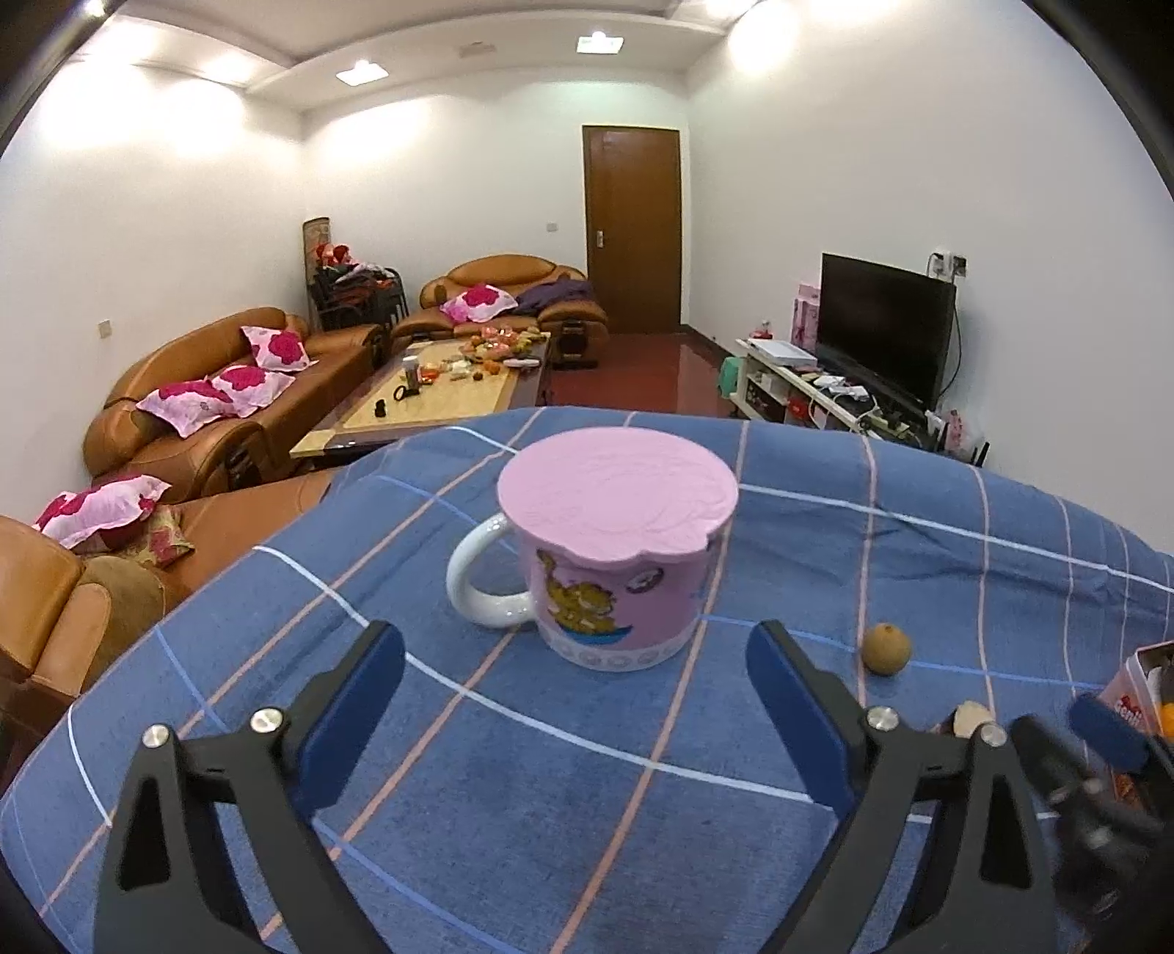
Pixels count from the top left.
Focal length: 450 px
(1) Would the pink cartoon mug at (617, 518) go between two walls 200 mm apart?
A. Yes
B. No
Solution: A
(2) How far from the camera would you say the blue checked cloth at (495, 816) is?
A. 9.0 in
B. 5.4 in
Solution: B
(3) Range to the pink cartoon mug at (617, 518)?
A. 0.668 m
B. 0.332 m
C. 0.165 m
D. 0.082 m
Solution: C
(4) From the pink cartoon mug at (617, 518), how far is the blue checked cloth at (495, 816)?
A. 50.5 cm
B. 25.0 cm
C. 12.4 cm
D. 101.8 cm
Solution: C
